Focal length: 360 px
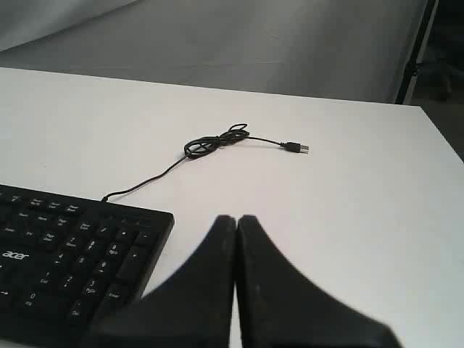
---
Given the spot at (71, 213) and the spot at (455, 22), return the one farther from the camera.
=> The spot at (455, 22).
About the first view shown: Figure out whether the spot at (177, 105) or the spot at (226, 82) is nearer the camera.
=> The spot at (177, 105).
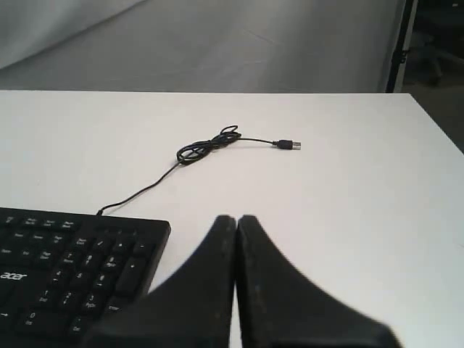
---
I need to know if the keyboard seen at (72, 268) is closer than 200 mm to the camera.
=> No.
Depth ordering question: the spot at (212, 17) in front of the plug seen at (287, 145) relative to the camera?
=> No.
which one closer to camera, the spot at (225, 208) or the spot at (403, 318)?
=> The spot at (403, 318).
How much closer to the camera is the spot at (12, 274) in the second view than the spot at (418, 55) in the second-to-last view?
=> 580 mm.
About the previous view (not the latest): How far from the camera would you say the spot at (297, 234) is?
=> About 354 mm.
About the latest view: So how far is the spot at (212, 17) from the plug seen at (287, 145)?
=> About 572 mm.
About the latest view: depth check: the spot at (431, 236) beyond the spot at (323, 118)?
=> No.
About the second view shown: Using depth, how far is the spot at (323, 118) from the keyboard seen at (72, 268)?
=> About 410 mm.
